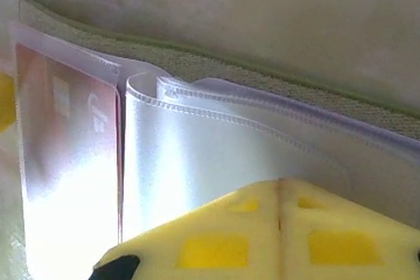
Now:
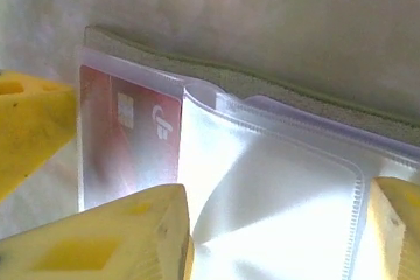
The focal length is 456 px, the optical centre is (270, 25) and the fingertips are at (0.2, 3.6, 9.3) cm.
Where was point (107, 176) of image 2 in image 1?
[46, 168]
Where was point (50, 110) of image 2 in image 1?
out of view
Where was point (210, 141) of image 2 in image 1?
[149, 133]
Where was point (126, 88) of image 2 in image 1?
[61, 71]
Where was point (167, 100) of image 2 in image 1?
[102, 88]
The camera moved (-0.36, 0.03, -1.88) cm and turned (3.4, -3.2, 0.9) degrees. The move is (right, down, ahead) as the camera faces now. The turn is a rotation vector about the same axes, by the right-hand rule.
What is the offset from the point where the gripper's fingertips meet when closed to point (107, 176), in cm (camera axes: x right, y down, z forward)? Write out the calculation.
In image 1: (46, 168)
Lens distortion: small
Corrected for the turn = (46, 168) rotated by (-3.4, 3.2, -0.9) degrees = (75, 198)
Parallax in x = 75 - 107 = -32 px
Pixels from centre = 75 - 270 = -195 px
Depth = (focal length × move right - pixels from centre × move ahead) / parallax = (456 × (-0.36) - (-195) × (-1.88)) / (-32) = (-164.16 - 366.6) / (-32) = -530.76 / (-32) = 16.6 cm
Right of the camera = (x - centre x) × depth / focal length = (107 - 270) × 16.6 / 456 = -5.9 cm
Down from the camera = (y - centre y) × depth / focal length = (176 - 25) × 16.6 / 456 = 5.5 cm
From the fingertips = (right, down, depth) - fingertips = (-5.9, 5.5, 16.6) - (0.2, 3.6, 9.3) = (-6.1, 1.9, 7.3) cm
Between the fingers? no
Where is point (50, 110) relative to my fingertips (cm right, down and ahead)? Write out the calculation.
In image 1: out of view, so can't triangulate
Depth ≈ 17.1 cm
Right of the camera = (x - centre x) × depth / focal length = (50 - 270) × 17.1 / 456 = -8.3 cm
Down from the camera = (y - centre y) × depth / focal length = (110 - 25) × 17.1 / 456 = 3.2 cm
From the fingertips = (right, down, depth) - fingertips = (-8.3, 3.2, 17.1) - (0.2, 3.6, 9.3) = (-8.5, -0.4, 7.8) cm
Between the fingers? no
